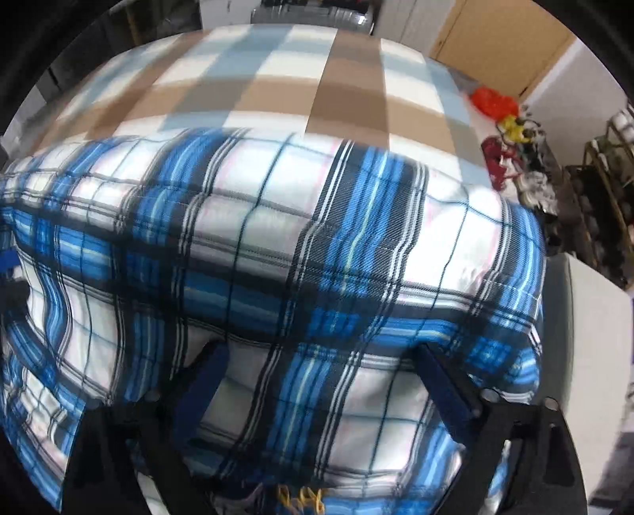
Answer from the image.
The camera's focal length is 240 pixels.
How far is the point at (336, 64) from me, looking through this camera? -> Approx. 9 in
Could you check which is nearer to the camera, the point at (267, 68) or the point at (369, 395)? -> The point at (369, 395)
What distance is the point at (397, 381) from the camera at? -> Approx. 5 in
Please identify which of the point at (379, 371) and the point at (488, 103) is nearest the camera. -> The point at (379, 371)
